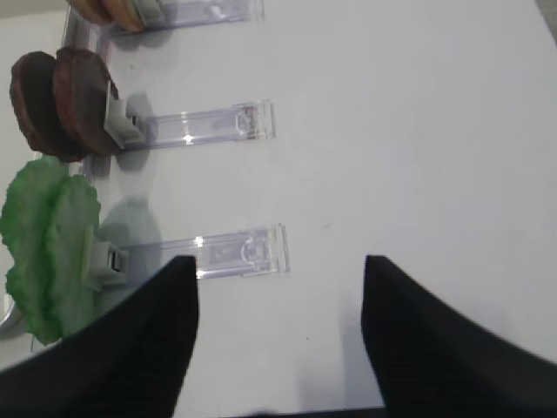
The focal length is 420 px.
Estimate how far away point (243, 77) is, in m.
0.412
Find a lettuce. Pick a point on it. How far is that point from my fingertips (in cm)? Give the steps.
Where the fingertips would meet: pixel (279, 282), depth ≈ 12.2 cm
Lettuce: pixel (48, 243), depth ≈ 24.4 cm
Ahead = object depth − fingertip depth = 24.4 − 12.2 = 12.2 cm
Right of the fingertips ≈ -13.2 cm
Down from the fingertips ≈ 0.2 cm
Total distance = √(ahead² + right² + down²) = √(12.2² + (-13.2)² + 0.2²) = 18.0 cm
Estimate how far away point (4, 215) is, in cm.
22.4
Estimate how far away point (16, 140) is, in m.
0.404
